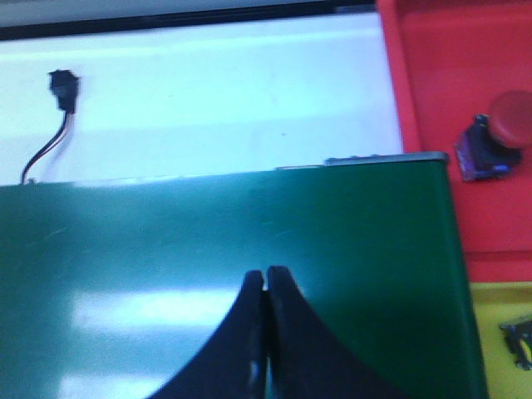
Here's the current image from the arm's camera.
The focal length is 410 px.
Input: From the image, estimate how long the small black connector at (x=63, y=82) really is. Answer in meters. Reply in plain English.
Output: It comes to about 0.036 m.
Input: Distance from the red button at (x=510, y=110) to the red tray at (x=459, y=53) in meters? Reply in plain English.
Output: They're about 0.123 m apart.
